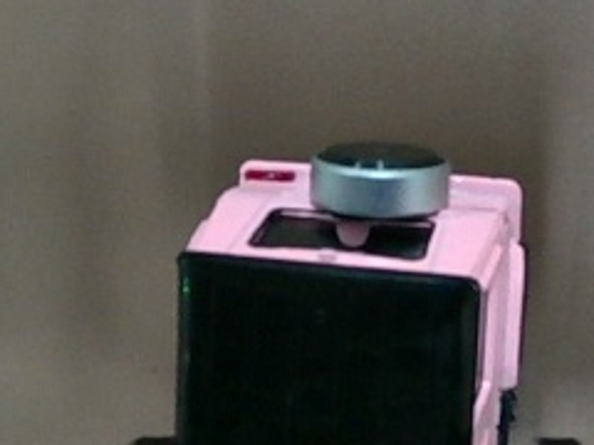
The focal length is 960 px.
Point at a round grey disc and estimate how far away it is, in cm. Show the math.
Pixel: (377, 176)
Opposite edges: (310, 181), (449, 181)
Size in pixels = 449 - 310 = 139 px
Physical size ~ 2.0 cm
Depth = focal length * physical size / size in pixels = 960 * 2.0 / 139 = 13.8 cm
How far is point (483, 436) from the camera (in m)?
0.138
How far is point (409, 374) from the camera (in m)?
0.125
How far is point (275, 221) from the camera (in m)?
0.139
